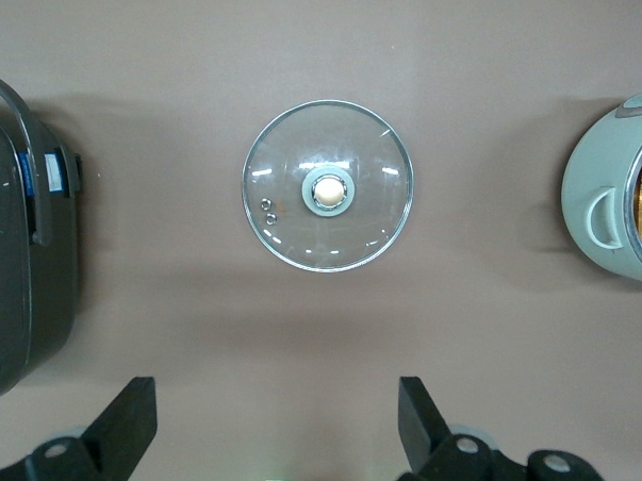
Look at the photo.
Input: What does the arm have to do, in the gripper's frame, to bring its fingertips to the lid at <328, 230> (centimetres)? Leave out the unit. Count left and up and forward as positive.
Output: [-4.3, +2.5, +42.9]
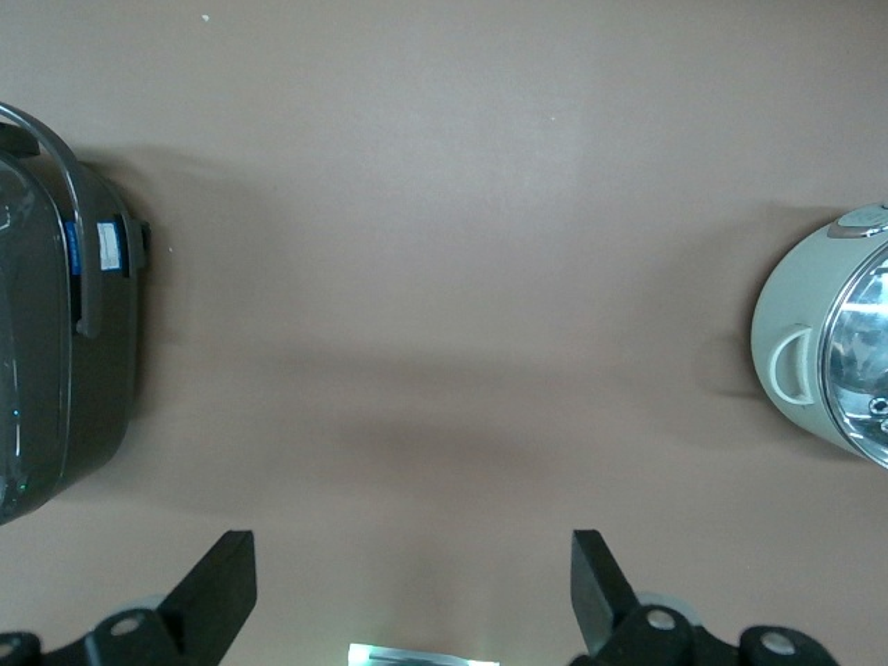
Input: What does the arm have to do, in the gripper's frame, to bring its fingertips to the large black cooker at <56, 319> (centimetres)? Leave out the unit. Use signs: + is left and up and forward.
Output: [+32.8, +5.3, +30.0]
